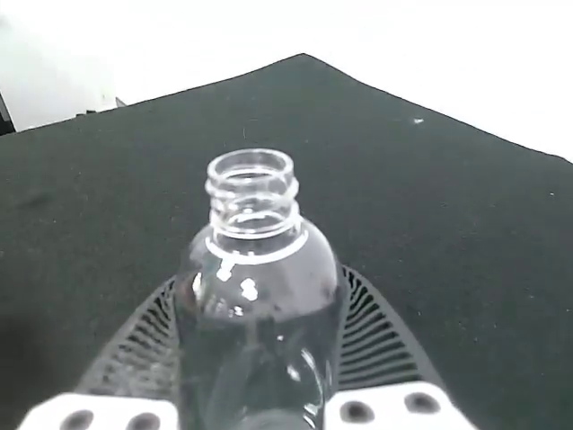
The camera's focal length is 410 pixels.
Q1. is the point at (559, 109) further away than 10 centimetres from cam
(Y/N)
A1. Y

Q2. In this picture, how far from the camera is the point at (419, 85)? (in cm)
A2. 39.1 centimetres, roughly.

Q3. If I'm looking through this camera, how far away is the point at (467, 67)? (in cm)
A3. Roughly 36.3 centimetres from the viewpoint.

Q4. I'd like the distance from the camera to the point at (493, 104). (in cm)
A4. Depth: 35.3 centimetres.

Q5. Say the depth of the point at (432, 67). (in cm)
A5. About 38.2 centimetres.

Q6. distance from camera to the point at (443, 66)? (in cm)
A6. Its depth is about 37.5 centimetres.

